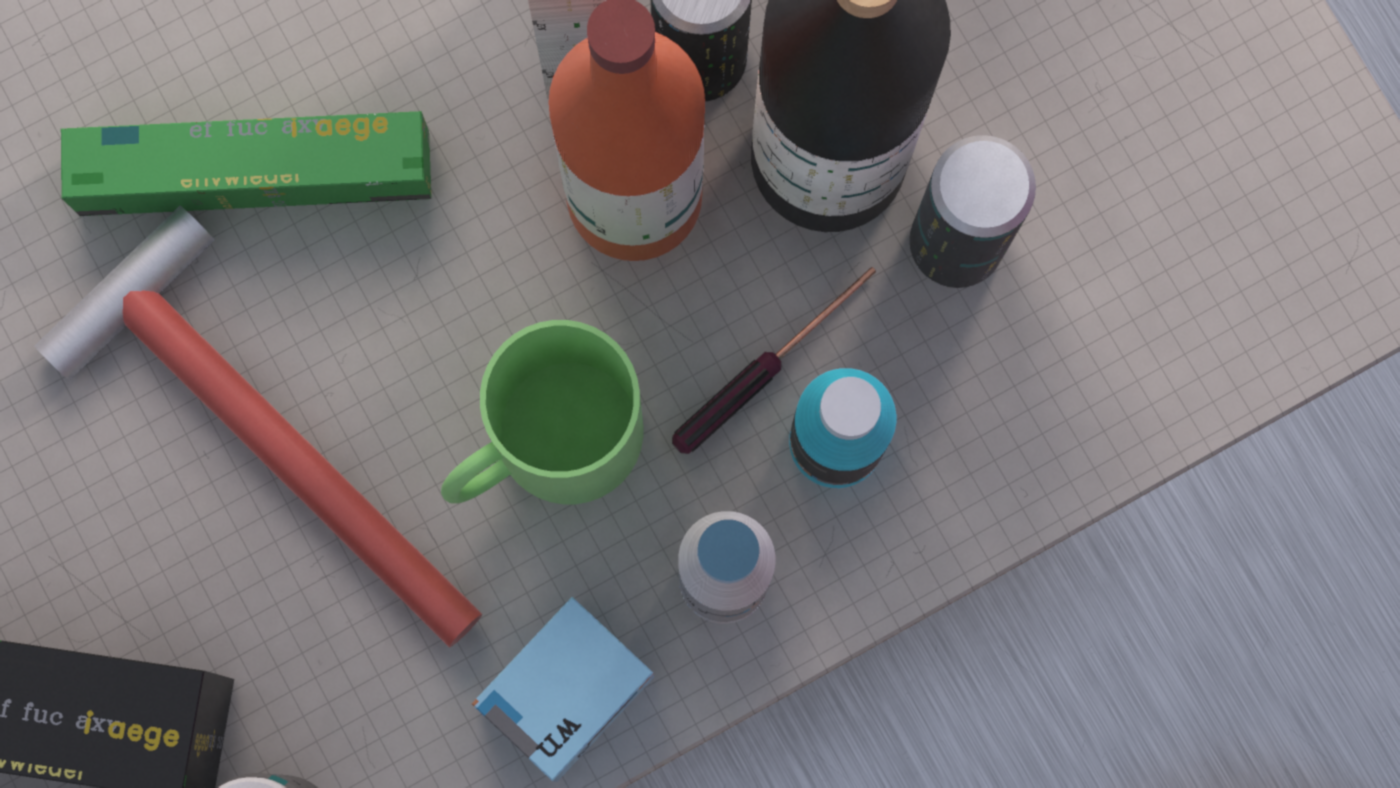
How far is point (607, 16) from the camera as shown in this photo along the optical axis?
1105mm

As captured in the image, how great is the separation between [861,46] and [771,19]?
0.191 ft

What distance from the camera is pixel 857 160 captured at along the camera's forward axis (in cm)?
124.3

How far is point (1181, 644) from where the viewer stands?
2.071 meters

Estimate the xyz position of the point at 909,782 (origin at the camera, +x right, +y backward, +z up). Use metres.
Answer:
(0.171, -2.051, -0.318)

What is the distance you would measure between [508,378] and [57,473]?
258 mm

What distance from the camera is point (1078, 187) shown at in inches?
55.23

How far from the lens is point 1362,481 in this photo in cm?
209.4

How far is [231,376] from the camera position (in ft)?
4.462

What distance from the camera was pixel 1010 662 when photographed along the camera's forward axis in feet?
6.783

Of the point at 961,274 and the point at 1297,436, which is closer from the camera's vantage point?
the point at 961,274

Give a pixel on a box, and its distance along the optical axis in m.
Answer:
[246, 163], 1.358 m

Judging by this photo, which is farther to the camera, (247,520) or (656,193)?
(247,520)

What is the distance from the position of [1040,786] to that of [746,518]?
0.873 meters

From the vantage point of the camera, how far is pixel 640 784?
80.69 inches

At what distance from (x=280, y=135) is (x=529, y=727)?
0.348 meters

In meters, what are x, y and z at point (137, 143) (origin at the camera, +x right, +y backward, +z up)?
(-0.305, -1.360, 0.136)

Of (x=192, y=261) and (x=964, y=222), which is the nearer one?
(x=964, y=222)
